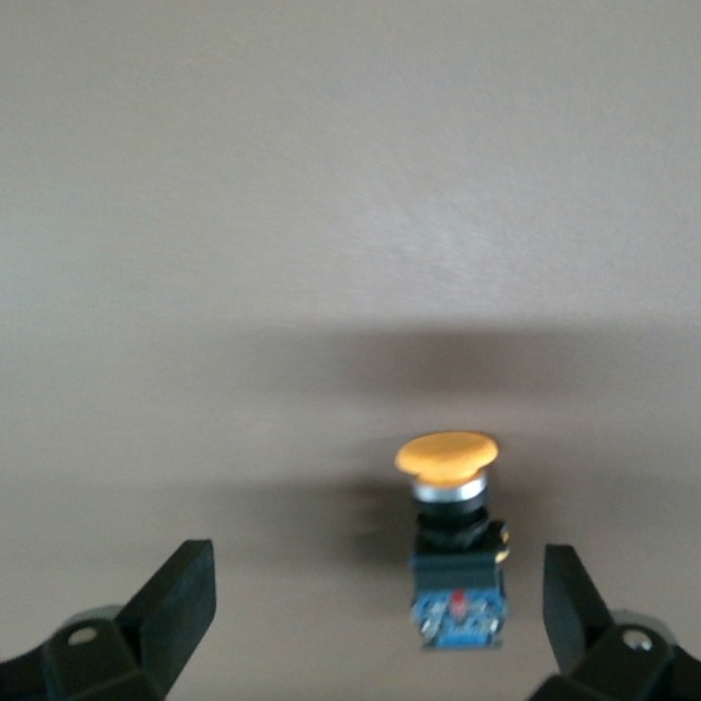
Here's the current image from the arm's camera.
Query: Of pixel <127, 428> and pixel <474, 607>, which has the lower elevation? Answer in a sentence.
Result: It's pixel <127, 428>.
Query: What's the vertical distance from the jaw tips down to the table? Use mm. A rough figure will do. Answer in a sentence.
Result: I'd estimate 75 mm.
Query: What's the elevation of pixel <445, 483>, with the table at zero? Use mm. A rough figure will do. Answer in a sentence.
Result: It's 26 mm up.
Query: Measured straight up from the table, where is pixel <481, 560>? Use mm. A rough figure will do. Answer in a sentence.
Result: Its height is 28 mm.
